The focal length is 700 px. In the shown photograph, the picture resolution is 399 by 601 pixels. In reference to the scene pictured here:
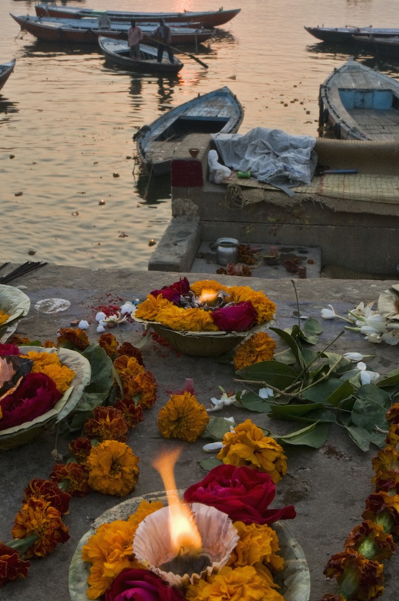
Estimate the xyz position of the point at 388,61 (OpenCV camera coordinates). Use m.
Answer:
(8.06, -10.19, 29.63)

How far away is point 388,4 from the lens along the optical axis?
5299cm

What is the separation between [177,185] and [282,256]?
154 cm

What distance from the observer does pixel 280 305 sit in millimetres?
5037

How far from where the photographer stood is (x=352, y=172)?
30.8 ft

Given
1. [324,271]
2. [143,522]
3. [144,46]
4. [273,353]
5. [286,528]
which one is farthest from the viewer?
[144,46]

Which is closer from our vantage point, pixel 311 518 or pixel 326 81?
pixel 311 518

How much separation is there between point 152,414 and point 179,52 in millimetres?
29703

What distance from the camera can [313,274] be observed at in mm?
8029

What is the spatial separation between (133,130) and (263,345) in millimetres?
16185

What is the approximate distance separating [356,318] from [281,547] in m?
2.44

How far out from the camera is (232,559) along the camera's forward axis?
7.62 ft

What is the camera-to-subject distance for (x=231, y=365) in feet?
14.0

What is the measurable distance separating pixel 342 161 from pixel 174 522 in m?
7.98

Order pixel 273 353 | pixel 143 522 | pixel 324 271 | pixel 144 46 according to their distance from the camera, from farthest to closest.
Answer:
pixel 144 46 → pixel 324 271 → pixel 273 353 → pixel 143 522

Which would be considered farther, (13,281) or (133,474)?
(13,281)

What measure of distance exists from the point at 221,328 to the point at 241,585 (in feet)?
6.62

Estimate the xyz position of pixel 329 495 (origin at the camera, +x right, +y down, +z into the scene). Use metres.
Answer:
(0.59, 0.89, 3.28)

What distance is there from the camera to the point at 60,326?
15.5 feet

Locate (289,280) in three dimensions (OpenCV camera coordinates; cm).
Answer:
(71, -16, 554)

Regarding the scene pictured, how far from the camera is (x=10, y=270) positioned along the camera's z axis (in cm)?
559

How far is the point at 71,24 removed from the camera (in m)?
32.3

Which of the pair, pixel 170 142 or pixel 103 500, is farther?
pixel 170 142
